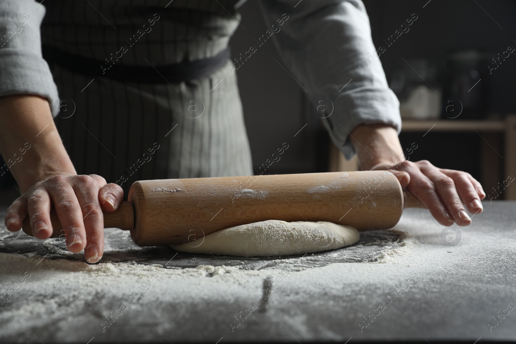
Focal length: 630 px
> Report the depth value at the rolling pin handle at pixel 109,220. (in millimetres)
572 mm.
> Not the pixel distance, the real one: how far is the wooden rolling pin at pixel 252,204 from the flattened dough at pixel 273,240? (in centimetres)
4.5 cm.
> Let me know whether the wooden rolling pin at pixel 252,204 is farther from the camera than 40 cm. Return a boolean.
True
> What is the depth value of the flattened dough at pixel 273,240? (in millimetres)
575 mm.
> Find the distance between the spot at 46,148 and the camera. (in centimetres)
59.8 cm.
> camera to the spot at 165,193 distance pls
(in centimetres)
58.2 cm.
